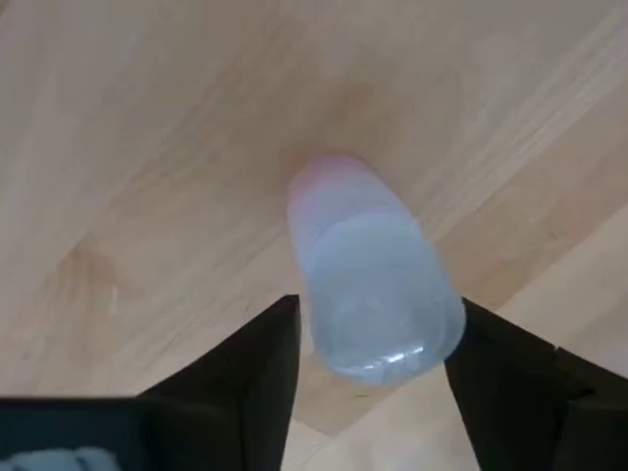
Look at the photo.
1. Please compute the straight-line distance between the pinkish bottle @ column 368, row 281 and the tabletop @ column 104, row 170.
~3.6 in
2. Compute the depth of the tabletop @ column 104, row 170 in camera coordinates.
~5.0 in
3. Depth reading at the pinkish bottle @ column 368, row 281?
~3.1 in
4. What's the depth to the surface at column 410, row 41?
~4.8 in
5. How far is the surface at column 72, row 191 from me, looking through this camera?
~5.1 in
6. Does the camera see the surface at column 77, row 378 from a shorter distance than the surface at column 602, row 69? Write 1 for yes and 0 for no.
0
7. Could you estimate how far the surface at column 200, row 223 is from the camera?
~5.6 in
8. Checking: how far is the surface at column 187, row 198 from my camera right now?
~5.4 in
